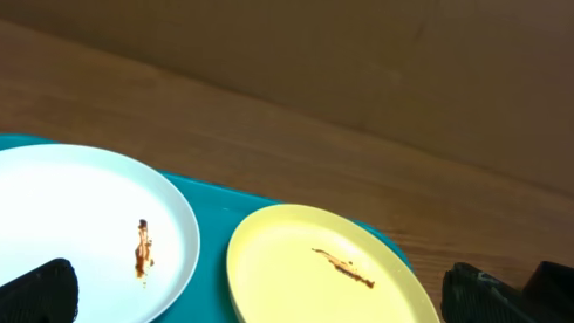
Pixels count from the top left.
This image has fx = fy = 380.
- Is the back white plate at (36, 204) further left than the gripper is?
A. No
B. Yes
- B
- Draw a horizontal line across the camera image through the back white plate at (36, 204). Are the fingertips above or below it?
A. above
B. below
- B
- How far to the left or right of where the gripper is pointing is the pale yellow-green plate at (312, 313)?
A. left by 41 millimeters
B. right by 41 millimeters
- B
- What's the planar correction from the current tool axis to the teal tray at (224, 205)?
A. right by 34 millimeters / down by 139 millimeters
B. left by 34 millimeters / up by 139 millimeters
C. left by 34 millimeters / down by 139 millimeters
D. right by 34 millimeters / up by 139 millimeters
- C
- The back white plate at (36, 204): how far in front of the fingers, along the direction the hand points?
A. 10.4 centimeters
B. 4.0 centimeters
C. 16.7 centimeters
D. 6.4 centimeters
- C
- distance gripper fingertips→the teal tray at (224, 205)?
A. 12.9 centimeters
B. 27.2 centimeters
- B
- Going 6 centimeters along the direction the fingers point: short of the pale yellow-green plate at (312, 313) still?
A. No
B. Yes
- B
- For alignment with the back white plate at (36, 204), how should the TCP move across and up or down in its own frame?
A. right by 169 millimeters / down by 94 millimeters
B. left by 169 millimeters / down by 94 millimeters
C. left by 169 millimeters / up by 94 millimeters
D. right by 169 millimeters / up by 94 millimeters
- B
